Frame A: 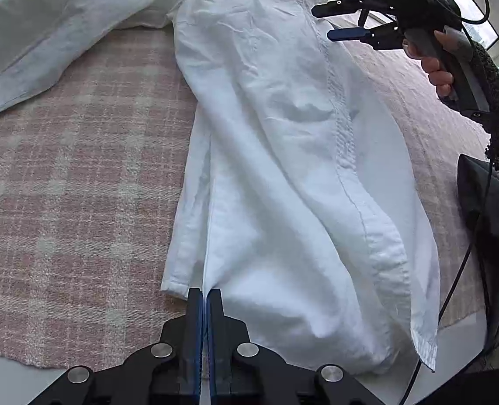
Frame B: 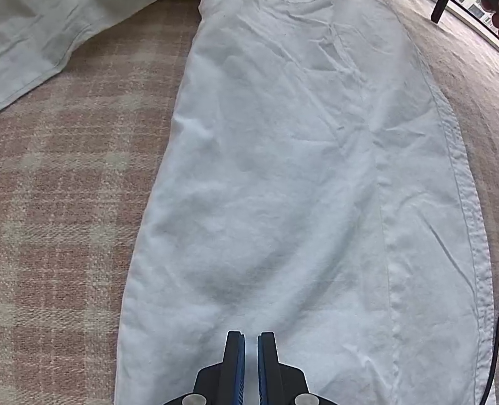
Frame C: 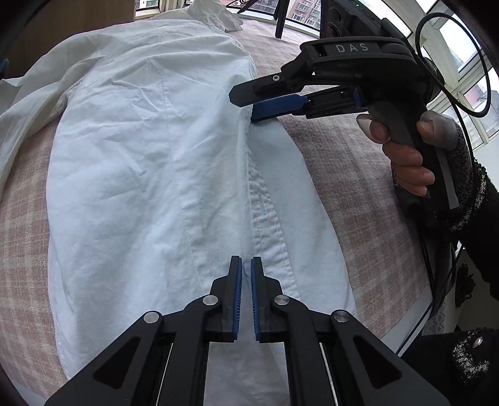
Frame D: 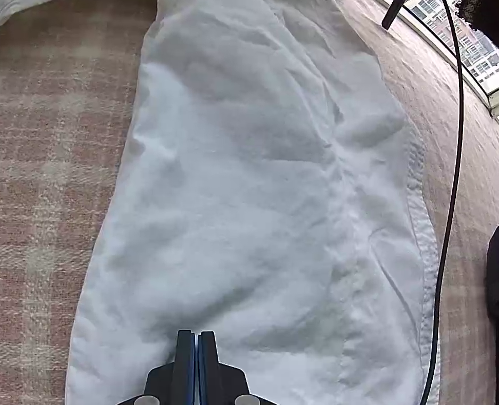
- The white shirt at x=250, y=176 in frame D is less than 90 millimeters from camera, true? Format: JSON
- {"value": false}
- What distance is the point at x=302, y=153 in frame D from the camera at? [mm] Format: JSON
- {"value_mm": 192}
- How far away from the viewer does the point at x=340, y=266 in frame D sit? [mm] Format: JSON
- {"value_mm": 173}
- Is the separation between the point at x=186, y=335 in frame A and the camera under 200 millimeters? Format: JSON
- {"value": true}
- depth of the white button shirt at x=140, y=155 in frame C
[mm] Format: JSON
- {"value_mm": 101}
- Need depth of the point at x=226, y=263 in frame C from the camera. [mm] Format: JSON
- {"value_mm": 107}
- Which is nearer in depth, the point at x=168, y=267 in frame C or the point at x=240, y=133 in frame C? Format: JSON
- {"value": "point at x=168, y=267 in frame C"}
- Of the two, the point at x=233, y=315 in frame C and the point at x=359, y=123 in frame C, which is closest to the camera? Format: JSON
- {"value": "point at x=233, y=315 in frame C"}
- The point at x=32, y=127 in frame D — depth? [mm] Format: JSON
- {"value_mm": 150}
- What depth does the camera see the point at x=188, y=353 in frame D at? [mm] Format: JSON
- {"value_mm": 95}
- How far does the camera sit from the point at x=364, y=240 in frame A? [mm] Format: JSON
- {"value_mm": 157}
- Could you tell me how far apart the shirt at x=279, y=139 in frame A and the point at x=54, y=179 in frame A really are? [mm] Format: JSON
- {"value_mm": 169}
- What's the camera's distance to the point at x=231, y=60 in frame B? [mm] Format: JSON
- {"value_mm": 196}
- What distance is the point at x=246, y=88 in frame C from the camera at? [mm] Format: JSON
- {"value_mm": 119}
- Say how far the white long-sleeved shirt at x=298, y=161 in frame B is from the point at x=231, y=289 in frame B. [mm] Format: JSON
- {"value_mm": 81}
